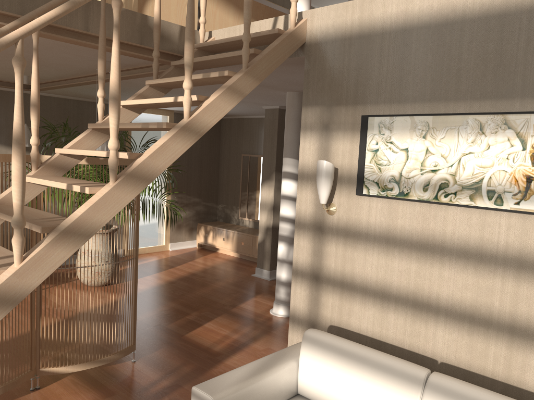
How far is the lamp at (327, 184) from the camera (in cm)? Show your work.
Opposite edges: (325, 160), (328, 214)
Real size ≈ 34.1 cm
Size in pixels = √((328 − 325)² + (214 − 160)²) = 54 px
Focal length ≈ 460 px
Distance from the camera = focal length × real size ÷ size in pixels = 460 × 34.1 ÷ 54 = 290.5 cm
